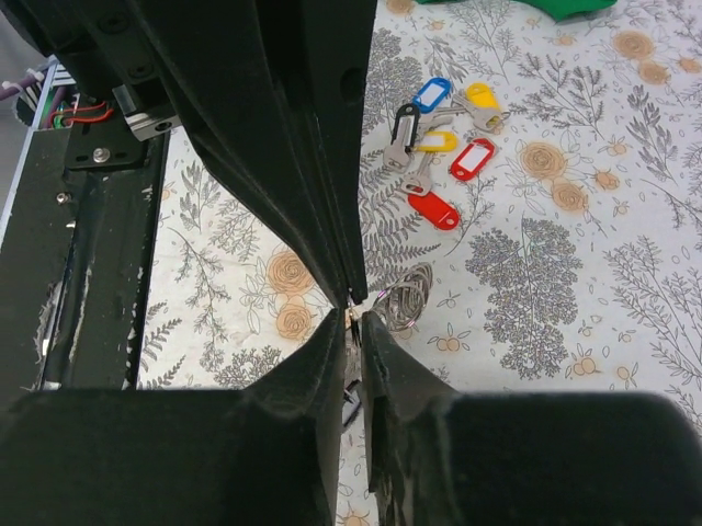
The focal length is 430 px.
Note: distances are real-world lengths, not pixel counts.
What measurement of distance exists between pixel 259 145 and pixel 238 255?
249 mm

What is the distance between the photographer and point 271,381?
0.279ft

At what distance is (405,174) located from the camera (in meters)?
0.370

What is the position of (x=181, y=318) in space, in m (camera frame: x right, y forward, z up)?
(-0.132, 0.325, -0.038)

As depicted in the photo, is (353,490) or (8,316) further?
(8,316)

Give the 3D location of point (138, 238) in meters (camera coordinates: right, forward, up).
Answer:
(-0.179, 0.353, 0.025)

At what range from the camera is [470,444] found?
0.032 metres

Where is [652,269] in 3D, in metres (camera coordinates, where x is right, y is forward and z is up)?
(0.231, 0.330, -0.001)

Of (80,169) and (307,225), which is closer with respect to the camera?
(307,225)

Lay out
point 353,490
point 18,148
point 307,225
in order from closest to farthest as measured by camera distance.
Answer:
point 307,225 → point 353,490 → point 18,148

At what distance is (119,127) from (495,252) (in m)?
0.351

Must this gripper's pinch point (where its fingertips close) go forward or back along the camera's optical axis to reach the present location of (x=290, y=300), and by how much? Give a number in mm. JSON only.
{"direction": "forward", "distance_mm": 179}

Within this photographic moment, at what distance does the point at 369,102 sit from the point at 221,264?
0.205 meters

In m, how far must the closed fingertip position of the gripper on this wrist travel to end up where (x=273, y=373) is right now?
0.061

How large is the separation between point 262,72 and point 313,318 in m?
0.242

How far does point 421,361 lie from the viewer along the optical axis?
0.307m

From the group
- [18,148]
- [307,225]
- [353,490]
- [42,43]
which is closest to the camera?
[307,225]

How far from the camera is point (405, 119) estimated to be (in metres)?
0.379

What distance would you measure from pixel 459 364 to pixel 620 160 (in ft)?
0.774

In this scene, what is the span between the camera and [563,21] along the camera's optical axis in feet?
1.452

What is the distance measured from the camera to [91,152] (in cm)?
38.1

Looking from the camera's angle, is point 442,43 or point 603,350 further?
point 442,43

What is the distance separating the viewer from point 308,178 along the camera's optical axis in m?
0.122

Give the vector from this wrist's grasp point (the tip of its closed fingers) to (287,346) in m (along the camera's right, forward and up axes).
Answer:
(-0.048, 0.165, -0.039)

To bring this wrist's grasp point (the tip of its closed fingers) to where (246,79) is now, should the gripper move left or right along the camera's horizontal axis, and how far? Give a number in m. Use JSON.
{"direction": "left", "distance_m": 0.023}

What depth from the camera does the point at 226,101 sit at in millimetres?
95

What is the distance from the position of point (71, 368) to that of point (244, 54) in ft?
1.027
